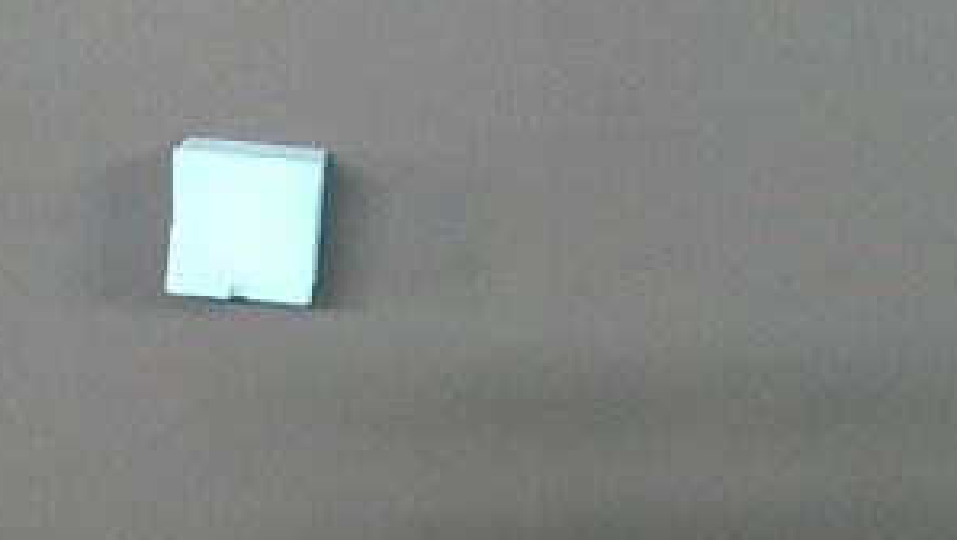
Edge to edge, the blue block spans 6 centimeters.
